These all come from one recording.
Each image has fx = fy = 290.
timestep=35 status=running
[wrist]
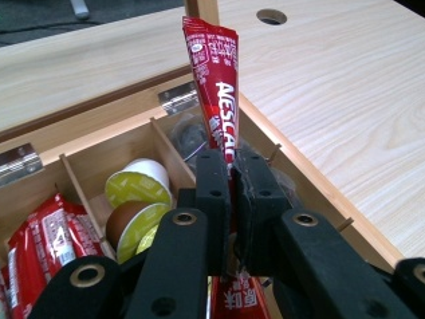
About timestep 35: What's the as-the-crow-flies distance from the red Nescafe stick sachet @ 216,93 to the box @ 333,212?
13.2 cm.
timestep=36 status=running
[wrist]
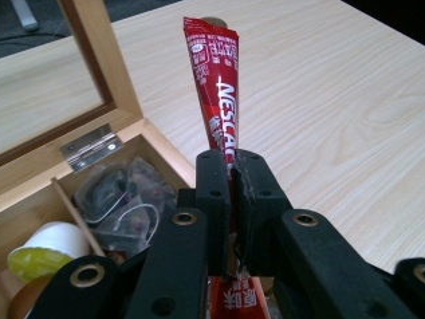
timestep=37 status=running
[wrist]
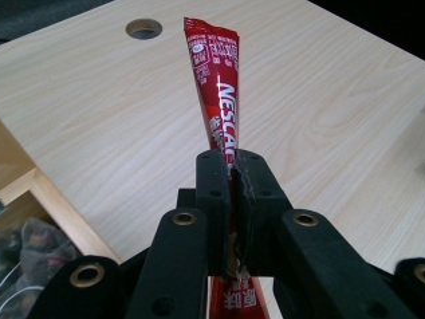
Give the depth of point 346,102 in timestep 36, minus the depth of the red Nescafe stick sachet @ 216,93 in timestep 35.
26.0 cm.
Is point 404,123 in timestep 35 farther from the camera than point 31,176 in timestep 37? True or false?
True.
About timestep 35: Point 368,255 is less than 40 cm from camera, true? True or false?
True.
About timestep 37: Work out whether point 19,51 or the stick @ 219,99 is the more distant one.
Point 19,51.
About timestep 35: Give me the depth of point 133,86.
22.3 cm.
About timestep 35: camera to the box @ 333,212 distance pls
19.7 cm.
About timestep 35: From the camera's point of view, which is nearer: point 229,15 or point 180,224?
Point 180,224.
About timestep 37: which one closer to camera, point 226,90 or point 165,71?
Point 226,90.
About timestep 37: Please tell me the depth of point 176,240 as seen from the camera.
6.4 cm.
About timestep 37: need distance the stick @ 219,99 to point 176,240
6.0 cm.
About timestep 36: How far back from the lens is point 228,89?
11.2 cm.
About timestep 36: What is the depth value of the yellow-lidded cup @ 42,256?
18.1 cm.
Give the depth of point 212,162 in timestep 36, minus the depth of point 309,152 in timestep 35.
-22.2 cm.
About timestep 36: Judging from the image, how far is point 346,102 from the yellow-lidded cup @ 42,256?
36.1 cm.
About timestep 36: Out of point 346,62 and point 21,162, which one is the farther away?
Point 346,62.
